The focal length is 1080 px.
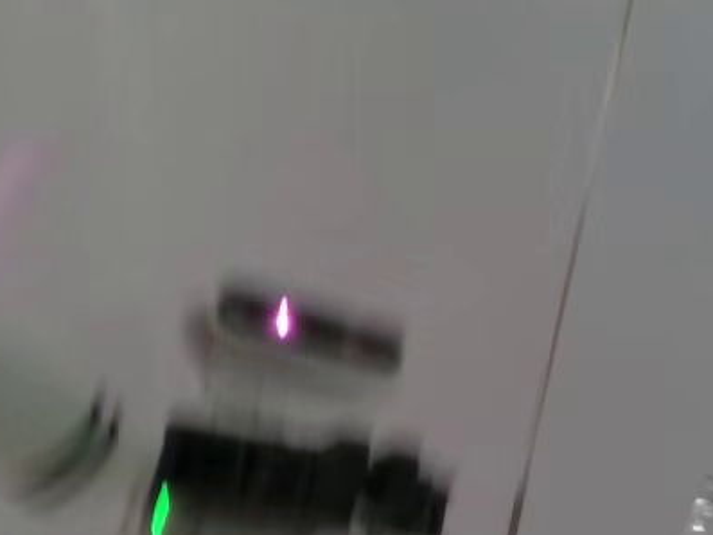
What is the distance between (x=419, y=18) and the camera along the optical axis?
703 mm

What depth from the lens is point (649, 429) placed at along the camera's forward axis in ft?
2.345

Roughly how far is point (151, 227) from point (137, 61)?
0.343 feet

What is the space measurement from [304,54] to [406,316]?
0.180 metres

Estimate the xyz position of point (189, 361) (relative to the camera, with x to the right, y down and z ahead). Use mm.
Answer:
(-109, 62, 720)

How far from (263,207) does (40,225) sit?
0.141 metres

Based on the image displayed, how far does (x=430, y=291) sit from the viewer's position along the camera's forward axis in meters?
0.713

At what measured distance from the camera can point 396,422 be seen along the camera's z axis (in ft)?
2.371

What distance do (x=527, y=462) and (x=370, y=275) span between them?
0.165m

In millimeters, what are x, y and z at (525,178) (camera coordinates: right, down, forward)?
(109, -58, 703)

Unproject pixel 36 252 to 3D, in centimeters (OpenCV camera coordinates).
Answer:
(-20.2, -0.9, 71.9)

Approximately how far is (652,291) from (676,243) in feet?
0.115

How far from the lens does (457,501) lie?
72.6 centimetres

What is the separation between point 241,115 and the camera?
28.11 inches

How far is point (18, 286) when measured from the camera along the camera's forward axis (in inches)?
28.34

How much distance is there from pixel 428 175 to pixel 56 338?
26.1cm

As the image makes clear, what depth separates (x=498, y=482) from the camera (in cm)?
72.6

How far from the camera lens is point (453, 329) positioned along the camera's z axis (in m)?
0.715
